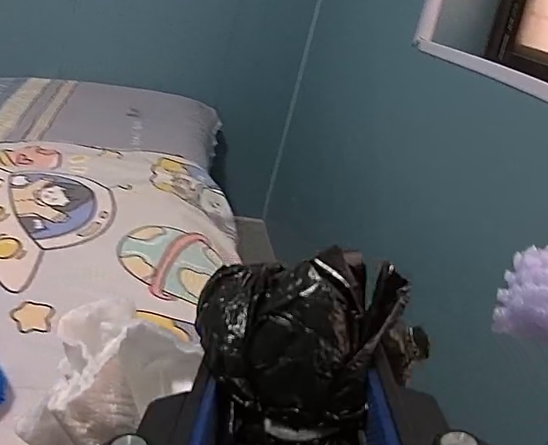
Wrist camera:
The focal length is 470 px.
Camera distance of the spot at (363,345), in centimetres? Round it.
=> 10 centimetres.
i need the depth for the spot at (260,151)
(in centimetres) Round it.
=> 181 centimetres.
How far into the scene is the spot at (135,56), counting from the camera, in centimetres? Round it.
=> 156 centimetres.
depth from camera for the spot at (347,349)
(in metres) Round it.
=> 0.10 metres.
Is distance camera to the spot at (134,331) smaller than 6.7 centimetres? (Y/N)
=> N.
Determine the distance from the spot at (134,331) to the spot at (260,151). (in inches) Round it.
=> 68 inches.
